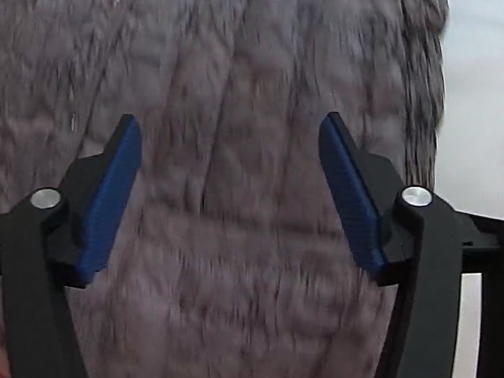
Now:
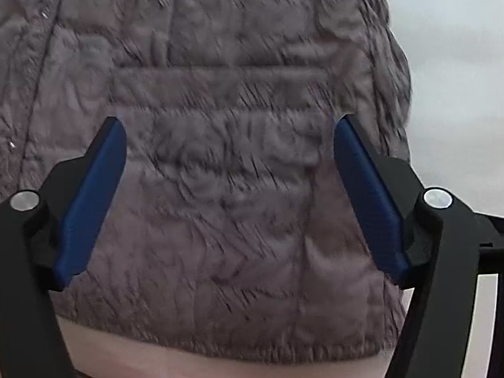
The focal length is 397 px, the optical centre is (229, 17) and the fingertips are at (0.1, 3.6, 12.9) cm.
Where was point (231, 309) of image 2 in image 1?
out of view
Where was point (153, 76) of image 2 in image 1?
[185, 224]
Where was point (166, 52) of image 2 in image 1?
[200, 200]
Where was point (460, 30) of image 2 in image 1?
[500, 198]
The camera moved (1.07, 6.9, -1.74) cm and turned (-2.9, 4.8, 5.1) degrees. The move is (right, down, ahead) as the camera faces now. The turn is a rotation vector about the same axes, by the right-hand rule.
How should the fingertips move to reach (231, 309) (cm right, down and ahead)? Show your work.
Same point in image 1: out of view, so can't triangulate
Depth by eye ≈ 14.6 cm
Right of the camera ≈ 0.1 cm
Down from the camera ≈ 13.4 cm
From the fingertips = (right, down, depth) - fingertips = (0.1, 13.4, 14.6) - (0.1, 3.6, 12.9) = (0.0, 9.8, 1.7) cm
Between the fingers? no
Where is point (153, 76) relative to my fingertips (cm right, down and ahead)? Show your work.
Same point in image 1: (185, 224)
Lens distortion: too large to triangulate
Depth by eye ≈ 20.4 cm
Right of the camera = (x - centre x) × depth / focal length = (153 - 229) × 20.4 / 397 = -3.9 cm
Down from the camera = (y - centre y) × depth / focal length = (76 - 17) × 20.4 / 397 = 3.0 cm
From the fingertips = (right, down, depth) - fingertips = (-3.9, 3.0, 20.4) - (0.1, 3.6, 12.9) = (-4.0, -0.6, 7.5) cm
Between the fingers? no
